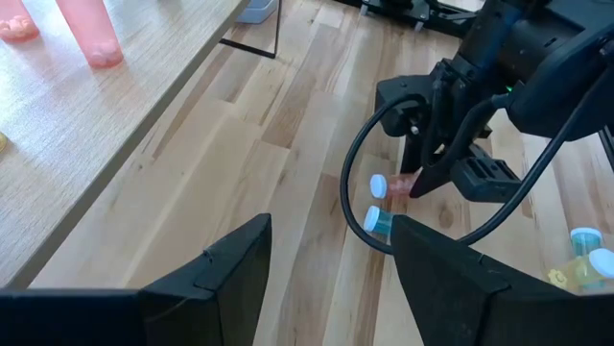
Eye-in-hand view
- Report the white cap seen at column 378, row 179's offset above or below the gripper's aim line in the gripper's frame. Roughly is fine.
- 7 cm down.
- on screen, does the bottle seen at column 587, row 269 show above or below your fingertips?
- Below.
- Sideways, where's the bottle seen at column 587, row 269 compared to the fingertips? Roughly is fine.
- 26 cm to the right.
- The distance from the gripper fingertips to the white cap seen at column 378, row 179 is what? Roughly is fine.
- About 25 cm.
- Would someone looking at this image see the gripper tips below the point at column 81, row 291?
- No.
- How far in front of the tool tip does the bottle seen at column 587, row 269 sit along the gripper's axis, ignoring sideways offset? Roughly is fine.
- About 15 cm.
